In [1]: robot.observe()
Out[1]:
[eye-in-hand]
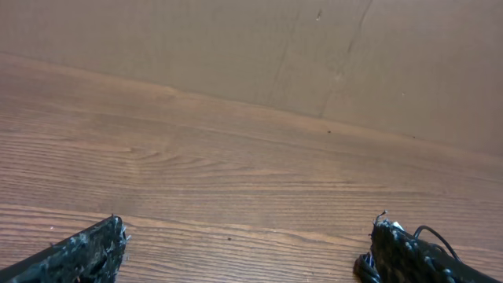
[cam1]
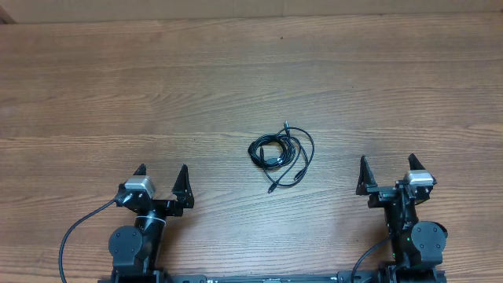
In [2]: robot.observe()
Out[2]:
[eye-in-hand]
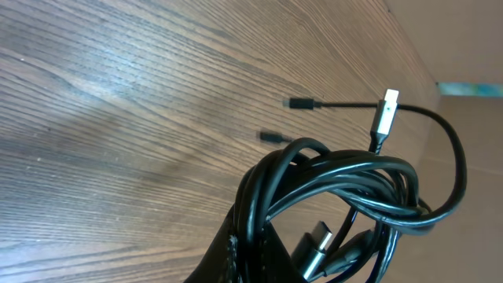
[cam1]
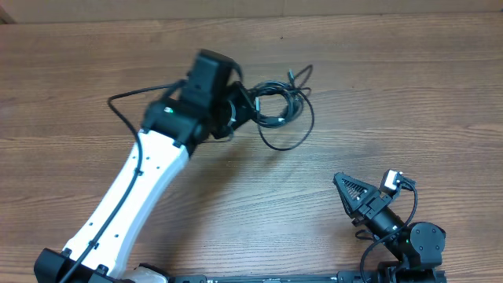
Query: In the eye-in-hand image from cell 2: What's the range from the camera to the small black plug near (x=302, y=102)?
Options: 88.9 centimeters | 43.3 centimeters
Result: 43.3 centimeters
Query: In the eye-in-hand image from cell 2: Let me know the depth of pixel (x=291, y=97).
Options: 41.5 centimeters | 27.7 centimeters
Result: 41.5 centimeters
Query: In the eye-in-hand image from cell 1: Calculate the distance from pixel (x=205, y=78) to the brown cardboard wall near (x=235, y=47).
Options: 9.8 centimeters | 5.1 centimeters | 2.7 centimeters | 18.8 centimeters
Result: 9.8 centimeters
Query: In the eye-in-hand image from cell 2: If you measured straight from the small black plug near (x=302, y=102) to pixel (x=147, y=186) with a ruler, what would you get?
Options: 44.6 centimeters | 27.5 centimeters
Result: 27.5 centimeters
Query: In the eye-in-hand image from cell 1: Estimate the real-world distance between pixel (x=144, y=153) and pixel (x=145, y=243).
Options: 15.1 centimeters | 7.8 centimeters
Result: 15.1 centimeters
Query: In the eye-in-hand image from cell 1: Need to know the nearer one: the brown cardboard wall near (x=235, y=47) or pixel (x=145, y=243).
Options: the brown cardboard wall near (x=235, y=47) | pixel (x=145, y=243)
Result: pixel (x=145, y=243)
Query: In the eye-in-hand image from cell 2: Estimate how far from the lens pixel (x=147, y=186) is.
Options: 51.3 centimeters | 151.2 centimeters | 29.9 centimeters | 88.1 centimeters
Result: 29.9 centimeters
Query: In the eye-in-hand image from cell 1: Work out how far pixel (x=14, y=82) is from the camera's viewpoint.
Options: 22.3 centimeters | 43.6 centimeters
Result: 43.6 centimeters
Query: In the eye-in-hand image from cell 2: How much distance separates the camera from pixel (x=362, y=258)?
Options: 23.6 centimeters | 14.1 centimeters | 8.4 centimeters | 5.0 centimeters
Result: 14.1 centimeters
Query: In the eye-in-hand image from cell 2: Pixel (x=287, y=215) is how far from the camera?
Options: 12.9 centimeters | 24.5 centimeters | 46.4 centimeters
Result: 46.4 centimeters
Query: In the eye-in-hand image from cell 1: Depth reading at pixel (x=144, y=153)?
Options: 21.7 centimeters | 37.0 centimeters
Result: 37.0 centimeters
